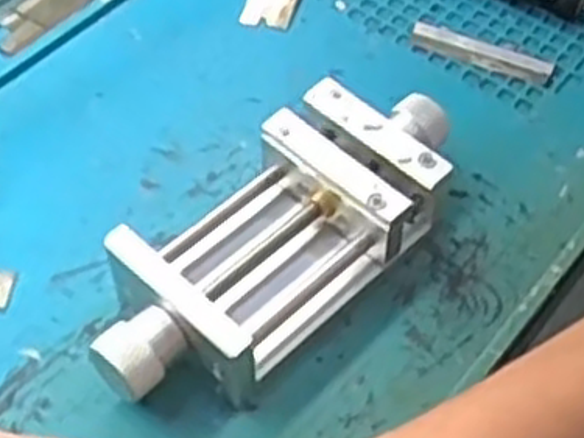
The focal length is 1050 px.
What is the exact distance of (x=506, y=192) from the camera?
0.357m

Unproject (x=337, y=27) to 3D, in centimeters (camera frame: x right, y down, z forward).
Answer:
(1.8, -7.5, 40.8)

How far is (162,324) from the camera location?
0.995 feet

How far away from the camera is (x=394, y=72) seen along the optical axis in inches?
15.39

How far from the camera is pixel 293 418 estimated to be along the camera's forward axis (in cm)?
31.1

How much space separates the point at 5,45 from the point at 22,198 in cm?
7.7

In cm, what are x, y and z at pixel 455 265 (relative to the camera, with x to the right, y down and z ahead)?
(5.4, 1.5, 34.1)

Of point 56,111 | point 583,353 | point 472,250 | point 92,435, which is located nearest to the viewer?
point 583,353

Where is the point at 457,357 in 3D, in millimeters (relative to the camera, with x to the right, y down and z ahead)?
(51, 42, 321)

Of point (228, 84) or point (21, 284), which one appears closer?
point (21, 284)

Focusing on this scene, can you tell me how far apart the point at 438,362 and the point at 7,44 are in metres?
0.205

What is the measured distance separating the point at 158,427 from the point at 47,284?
6.3cm

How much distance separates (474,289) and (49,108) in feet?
0.543

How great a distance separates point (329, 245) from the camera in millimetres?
336

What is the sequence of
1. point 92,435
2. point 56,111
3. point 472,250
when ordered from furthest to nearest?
1. point 56,111
2. point 472,250
3. point 92,435

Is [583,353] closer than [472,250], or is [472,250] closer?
[583,353]

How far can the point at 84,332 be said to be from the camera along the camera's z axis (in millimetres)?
328

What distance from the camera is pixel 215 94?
387 millimetres

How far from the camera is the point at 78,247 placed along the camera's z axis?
13.65 inches

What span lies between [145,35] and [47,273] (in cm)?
11.1

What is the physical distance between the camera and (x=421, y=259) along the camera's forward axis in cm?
34.4

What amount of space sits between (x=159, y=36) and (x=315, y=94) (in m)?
0.088

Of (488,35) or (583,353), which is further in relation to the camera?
(488,35)
